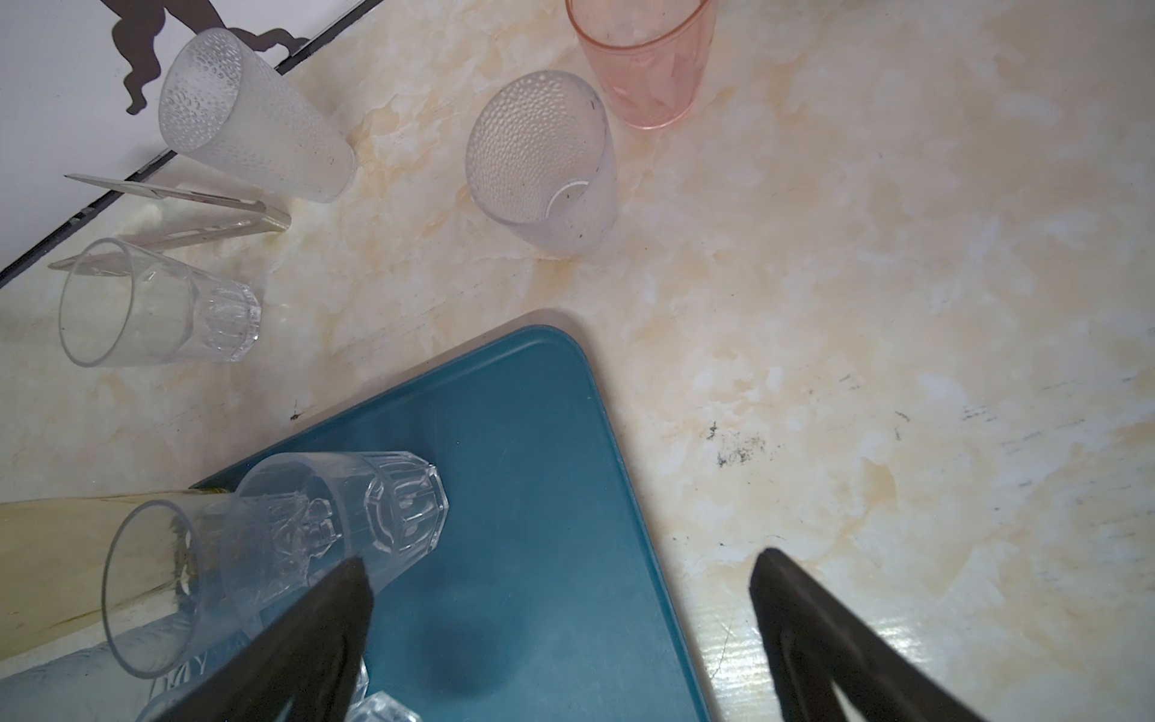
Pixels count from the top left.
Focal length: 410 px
I'm curious how wide the frosted tumbler seen at (238,121) is. Answer in mm. A rough figure will do. Digits only.
Answer:
68
how far is the teal tray seen at (527,625) from the frosted tumbler seen at (238,121) in real life
Answer in mm. A rough figure will do. Digits only.
Answer:
332
depth of the frosted tumbler seen at (238,121)
Answer in mm. A rough figure will do. Digits only.
Answer:
242
Could you estimate how far the teal tray seen at (527,625) is from the camera in mm? A rough figure will do. Digits only.
Answer:
247
